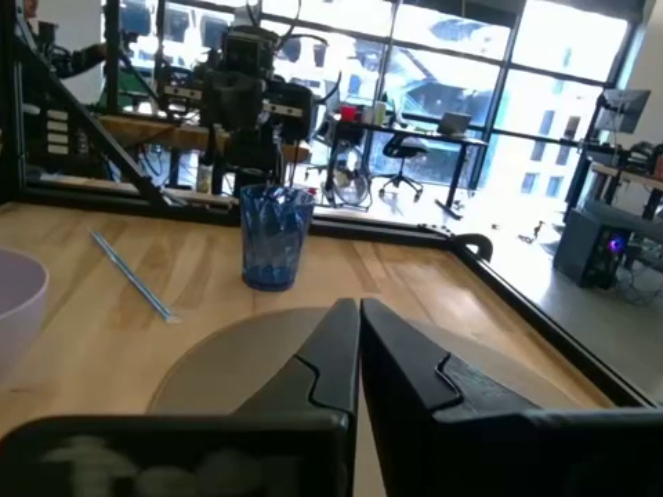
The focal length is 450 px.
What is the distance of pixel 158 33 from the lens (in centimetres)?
343.2

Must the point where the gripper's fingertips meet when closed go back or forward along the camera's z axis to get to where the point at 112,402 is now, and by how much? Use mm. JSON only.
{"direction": "forward", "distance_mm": 216}

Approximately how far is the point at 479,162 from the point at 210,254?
411.1cm

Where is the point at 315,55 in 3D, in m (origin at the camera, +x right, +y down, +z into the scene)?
(-0.138, -1.675, 3.877)

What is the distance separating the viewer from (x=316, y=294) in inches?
21.76

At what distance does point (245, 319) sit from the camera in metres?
0.470

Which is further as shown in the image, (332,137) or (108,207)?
(332,137)

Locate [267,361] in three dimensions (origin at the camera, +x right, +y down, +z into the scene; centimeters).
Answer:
(-5.8, 10.2, 40.8)

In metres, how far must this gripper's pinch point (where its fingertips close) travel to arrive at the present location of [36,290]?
0.323

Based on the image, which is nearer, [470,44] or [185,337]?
[185,337]

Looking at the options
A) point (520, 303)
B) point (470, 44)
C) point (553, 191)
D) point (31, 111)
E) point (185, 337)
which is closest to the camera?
point (185, 337)

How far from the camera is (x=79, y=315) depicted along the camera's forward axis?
423 millimetres

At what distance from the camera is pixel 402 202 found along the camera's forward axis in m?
3.954

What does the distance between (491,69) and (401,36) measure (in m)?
0.906

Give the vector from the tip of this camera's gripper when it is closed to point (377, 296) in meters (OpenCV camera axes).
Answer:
(0.050, 0.043, 0.469)

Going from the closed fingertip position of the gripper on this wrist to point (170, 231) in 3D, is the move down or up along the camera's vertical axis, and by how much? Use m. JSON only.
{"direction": "up", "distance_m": 0.044}

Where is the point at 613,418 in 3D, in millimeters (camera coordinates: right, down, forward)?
(23, 14, 36)

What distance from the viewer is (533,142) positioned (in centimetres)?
434.4

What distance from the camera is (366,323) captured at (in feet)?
0.297

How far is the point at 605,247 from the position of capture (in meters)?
3.267

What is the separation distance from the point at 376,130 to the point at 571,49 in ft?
7.552

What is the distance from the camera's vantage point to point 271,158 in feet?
2.266

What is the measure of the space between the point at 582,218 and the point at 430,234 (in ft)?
10.091

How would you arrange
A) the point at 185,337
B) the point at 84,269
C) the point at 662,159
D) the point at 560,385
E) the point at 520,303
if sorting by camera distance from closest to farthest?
the point at 185,337
the point at 560,385
the point at 84,269
the point at 520,303
the point at 662,159

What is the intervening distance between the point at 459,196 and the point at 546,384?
4.149 metres

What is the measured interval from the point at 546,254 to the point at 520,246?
0.236 metres

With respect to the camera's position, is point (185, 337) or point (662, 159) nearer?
point (185, 337)
